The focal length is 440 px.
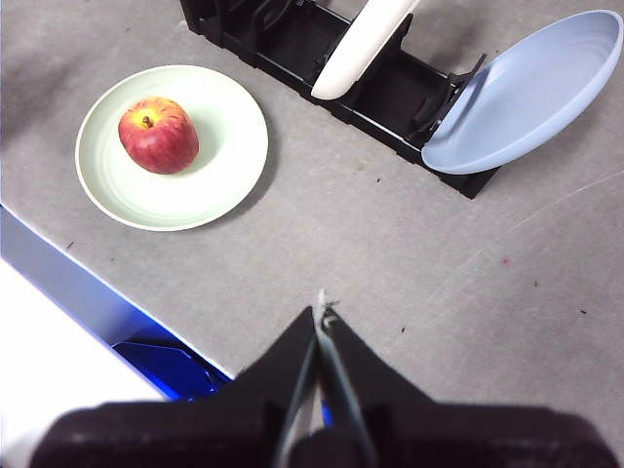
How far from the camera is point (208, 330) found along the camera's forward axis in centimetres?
43.0

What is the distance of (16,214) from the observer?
0.459 meters

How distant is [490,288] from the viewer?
1.498 ft

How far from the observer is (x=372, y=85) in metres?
0.528

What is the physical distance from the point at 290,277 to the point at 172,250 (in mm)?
125

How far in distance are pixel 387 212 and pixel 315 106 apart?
15.5cm

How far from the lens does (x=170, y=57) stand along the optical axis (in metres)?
0.536

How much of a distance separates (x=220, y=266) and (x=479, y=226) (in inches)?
11.00

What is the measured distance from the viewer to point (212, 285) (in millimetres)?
445

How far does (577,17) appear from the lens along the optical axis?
416mm

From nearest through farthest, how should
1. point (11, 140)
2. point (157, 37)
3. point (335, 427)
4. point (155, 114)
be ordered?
point (335, 427)
point (155, 114)
point (11, 140)
point (157, 37)

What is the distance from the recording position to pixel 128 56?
1.749 feet

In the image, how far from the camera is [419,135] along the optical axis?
48.6 cm

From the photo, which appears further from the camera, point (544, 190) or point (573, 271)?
point (544, 190)

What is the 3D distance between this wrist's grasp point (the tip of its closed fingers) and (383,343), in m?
0.318

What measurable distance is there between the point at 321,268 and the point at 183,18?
36.6 centimetres

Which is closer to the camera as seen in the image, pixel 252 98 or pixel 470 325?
pixel 470 325

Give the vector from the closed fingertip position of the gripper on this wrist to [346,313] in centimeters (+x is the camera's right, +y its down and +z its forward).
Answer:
(2.7, 5.6, 30.8)

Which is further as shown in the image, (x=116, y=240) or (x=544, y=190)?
(x=544, y=190)

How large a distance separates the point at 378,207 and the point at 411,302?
10.9 centimetres

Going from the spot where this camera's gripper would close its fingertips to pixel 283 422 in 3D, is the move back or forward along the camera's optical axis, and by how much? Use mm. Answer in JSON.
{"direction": "back", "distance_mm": 61}

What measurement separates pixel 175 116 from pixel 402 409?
422mm

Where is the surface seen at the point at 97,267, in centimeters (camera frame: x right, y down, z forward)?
(-22.4, 3.5, 44.4)

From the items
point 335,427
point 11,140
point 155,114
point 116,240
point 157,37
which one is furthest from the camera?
point 157,37

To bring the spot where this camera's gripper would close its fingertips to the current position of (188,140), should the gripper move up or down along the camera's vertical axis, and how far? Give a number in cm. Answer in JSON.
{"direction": "up", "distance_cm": 11.8}

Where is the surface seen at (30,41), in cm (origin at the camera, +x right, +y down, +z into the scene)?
(-35.1, -23.3, 53.3)

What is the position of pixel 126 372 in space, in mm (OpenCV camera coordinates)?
(-181, 131, 413)
